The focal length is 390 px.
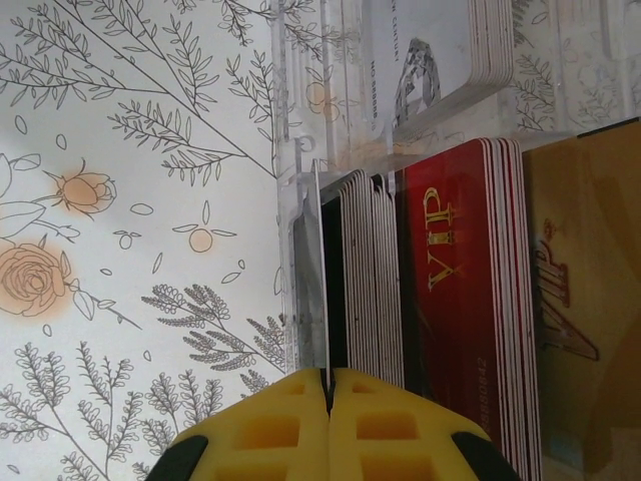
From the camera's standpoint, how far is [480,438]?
2.39 inches

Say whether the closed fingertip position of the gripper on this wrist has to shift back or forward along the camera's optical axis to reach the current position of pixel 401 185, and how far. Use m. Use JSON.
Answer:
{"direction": "forward", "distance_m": 0.028}

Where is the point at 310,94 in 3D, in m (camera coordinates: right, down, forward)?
(-0.005, -0.061, 0.165)

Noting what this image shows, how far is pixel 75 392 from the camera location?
147 millimetres

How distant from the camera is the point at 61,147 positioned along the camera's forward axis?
15.0cm

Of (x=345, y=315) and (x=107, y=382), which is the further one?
(x=107, y=382)

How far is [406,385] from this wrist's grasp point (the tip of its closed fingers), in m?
0.029

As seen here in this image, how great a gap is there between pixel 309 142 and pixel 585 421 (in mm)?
129

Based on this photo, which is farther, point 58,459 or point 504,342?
point 58,459

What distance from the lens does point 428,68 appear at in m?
0.109

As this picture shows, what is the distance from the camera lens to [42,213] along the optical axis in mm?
148

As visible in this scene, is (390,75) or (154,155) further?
(154,155)

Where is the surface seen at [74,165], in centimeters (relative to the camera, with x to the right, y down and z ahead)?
(-9.7, -2.9, 15.0)

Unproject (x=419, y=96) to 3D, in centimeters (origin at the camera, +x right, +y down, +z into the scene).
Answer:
(2.8, -4.2, 11.3)

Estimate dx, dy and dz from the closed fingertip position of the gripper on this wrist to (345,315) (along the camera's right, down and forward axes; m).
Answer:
(0.005, -0.015, 0.013)

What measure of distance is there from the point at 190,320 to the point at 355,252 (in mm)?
82

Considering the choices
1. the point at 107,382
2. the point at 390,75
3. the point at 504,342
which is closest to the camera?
the point at 504,342

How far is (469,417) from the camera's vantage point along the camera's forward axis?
99mm

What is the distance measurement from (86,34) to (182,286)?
4.19 inches

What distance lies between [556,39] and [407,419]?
0.642 ft

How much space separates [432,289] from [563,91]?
13.9cm

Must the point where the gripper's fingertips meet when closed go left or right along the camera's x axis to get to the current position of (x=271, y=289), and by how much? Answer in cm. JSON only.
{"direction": "left", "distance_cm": 2.2}

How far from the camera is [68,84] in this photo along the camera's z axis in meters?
0.151

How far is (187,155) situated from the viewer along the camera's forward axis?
0.514 ft

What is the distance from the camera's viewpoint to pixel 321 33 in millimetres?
167

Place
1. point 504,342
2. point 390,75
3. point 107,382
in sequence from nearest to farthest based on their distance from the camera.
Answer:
point 504,342 < point 390,75 < point 107,382

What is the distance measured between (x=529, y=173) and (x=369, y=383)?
0.067m
